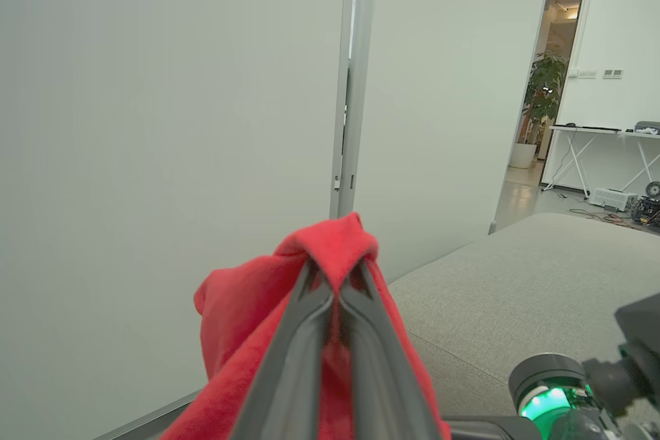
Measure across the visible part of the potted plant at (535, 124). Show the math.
Actual size: about 133.0 cm
Opposite edges: (525, 167), (553, 53)
Size in pixels = sqrt((553 - 525)^2 + (167 - 53)^2) = 117 px
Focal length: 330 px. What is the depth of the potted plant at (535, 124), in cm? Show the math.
Depth = focal length * actual size / size in pixels = 330 * 133.0 / 117 = 375.1 cm
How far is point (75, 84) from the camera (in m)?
0.40
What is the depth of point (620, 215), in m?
3.07
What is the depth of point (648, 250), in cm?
78.3
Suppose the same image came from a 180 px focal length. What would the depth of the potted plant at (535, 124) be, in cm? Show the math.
Depth = focal length * actual size / size in pixels = 180 * 133.0 / 117 = 204.6 cm
